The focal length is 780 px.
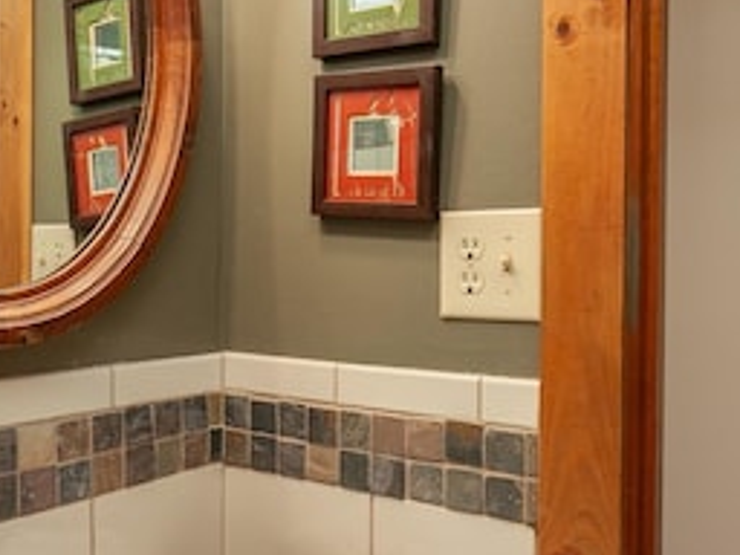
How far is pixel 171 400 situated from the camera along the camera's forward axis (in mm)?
937

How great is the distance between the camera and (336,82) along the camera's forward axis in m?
0.91

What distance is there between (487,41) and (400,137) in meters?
0.13

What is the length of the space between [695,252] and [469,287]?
3.67 ft

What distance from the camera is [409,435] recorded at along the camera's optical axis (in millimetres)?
871

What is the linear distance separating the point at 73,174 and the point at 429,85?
403 mm

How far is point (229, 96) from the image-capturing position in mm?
1019

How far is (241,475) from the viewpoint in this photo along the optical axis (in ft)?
3.28

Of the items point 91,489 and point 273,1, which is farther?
point 273,1

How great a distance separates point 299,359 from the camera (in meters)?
0.95

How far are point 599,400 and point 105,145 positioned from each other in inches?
23.8

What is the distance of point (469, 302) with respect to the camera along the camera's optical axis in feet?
2.75

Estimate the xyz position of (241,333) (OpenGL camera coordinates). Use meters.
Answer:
(-0.17, -0.07, -1.00)

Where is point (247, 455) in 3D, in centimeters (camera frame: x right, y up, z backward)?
(-16, -23, -99)

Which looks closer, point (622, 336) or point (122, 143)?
point (622, 336)

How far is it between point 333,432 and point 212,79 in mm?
475

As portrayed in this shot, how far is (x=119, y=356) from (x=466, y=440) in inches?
15.8

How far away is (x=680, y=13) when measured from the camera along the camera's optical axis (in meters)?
1.80

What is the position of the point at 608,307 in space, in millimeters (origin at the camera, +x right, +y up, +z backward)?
(221, -30, -748)

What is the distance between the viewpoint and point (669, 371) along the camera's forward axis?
5.99 ft

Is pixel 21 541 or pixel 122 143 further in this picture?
pixel 122 143
